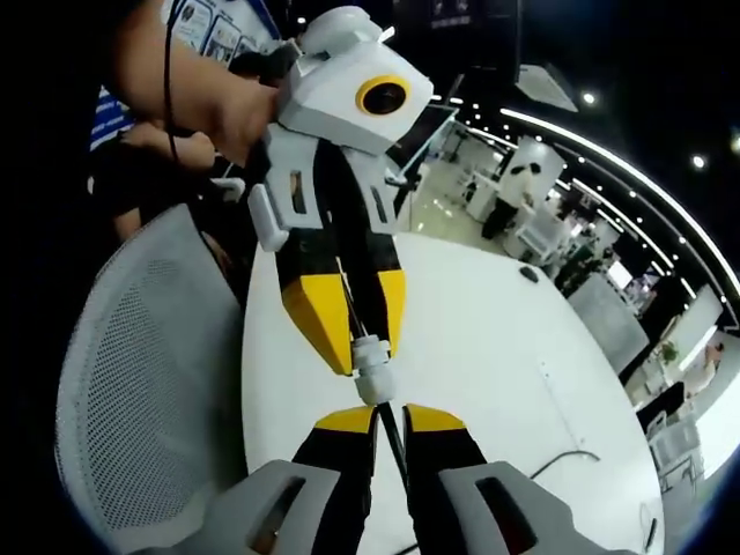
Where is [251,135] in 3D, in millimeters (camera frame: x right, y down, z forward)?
(-79, -93, 114)

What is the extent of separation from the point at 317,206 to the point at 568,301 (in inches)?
48.63

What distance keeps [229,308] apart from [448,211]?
4.009 m

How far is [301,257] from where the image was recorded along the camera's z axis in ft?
0.328

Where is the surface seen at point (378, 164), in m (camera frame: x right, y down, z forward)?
(-0.001, -0.084, 0.153)

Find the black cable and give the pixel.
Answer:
(393, 439)

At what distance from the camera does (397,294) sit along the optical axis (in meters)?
0.135

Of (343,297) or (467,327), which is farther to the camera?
(467,327)

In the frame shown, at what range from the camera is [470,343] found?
446 millimetres

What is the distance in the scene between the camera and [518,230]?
2745 millimetres

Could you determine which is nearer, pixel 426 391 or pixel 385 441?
pixel 385 441

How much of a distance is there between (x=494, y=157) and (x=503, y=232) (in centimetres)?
265.8

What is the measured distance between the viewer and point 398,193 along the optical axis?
756mm

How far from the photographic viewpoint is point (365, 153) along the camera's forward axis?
0.478 ft

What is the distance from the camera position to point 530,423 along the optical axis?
33.7 cm

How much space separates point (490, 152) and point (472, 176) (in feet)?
5.205

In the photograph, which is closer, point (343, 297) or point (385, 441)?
point (343, 297)

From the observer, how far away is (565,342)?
2.000ft
